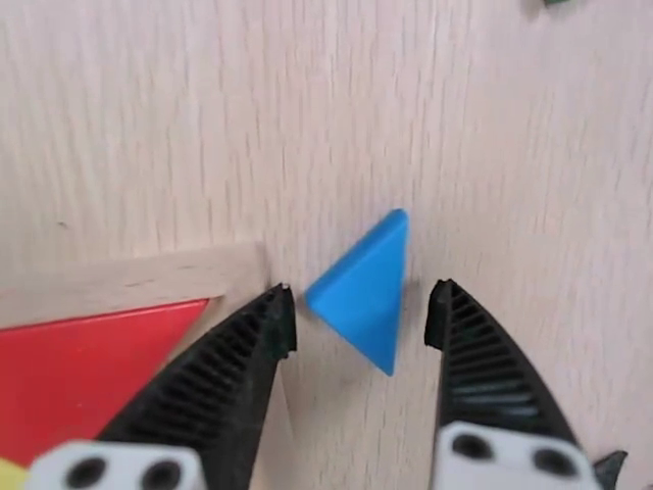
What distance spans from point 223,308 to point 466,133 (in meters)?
0.079

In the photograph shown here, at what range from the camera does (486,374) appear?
93 millimetres

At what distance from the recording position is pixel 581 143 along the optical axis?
127 mm

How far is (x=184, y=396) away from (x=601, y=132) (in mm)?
125

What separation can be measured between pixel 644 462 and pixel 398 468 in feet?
0.318

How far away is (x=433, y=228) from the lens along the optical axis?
12.8cm

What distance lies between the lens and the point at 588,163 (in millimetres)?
130

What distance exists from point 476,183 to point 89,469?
0.108 meters

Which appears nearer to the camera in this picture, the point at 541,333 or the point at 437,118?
the point at 437,118

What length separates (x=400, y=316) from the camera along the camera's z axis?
0.444ft

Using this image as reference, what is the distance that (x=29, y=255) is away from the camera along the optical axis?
114 mm

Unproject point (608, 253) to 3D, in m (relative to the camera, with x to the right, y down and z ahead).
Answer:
(0.086, 0.004, 0.139)

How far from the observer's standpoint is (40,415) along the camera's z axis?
0.123 meters

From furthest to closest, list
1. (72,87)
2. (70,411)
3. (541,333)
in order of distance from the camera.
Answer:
(541,333), (70,411), (72,87)

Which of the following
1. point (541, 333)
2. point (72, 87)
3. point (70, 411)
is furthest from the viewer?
point (541, 333)

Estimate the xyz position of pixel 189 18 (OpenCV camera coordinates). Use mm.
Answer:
(-29, -48, 103)

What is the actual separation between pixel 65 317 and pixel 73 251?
1.7 centimetres

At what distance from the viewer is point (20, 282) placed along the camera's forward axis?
0.376ft

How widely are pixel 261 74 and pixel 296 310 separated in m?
0.063

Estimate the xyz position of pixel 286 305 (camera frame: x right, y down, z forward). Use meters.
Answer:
(-0.009, 0.017, 0.119)

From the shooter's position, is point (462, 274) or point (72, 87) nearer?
point (72, 87)

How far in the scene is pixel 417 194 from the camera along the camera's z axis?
0.407 feet
